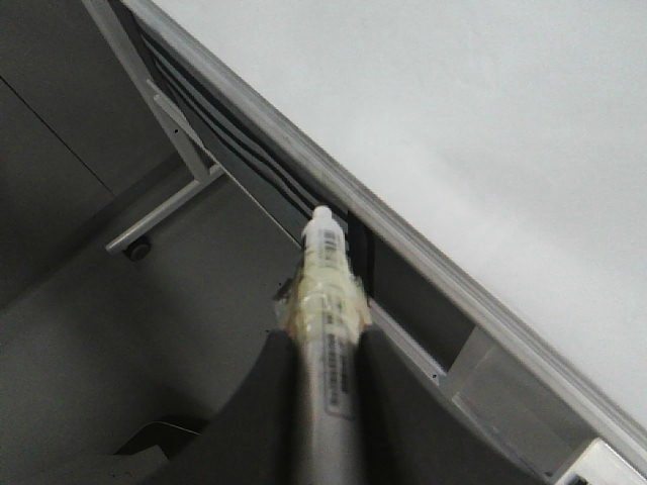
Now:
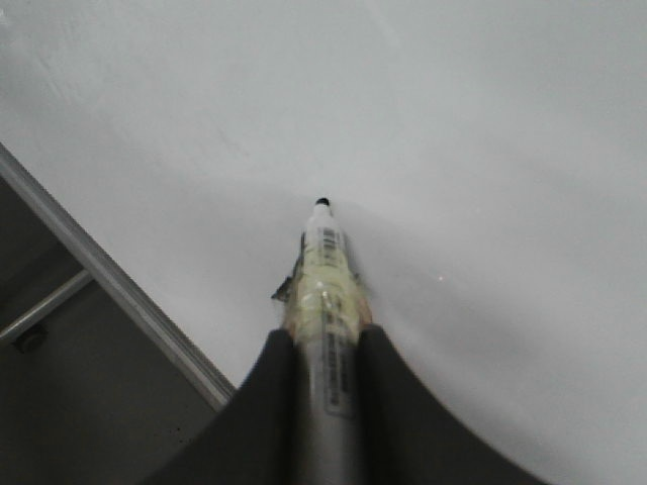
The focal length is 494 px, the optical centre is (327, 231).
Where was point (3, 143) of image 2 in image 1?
[170, 12]
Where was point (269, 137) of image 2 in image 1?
out of view
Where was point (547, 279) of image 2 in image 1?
out of view
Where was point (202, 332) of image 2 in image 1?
[347, 149]
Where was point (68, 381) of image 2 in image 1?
[171, 285]
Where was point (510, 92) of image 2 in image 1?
out of view
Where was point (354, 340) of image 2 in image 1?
on the gripper
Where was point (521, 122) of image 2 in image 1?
out of view
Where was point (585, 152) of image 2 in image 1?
out of view
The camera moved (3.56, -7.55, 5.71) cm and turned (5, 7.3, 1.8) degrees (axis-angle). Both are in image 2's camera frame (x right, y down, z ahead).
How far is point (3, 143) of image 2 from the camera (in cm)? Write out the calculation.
Same point in image 1: (170, 12)
Lens distortion: small
Corrected for the turn = (170, 12) rotated by (-5, -7.3, -1.8) degrees = (98, 58)
Parallax in x = 98 - 3 = 95 px
Pixels from centre = 98 - 327 = -229 px
Depth = (focal length * move right - pixels from centre * move ahead) / parallax = (494 * 3.56 - (-229) * 5.71) / 95 = (1758.64 - (-1307.59)) / 95 = 3066.23 / 95 = 32.3 cm
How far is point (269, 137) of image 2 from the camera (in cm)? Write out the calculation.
Same point in image 1: out of view, so can't triangulate
Estimated depth: about 19.7 cm
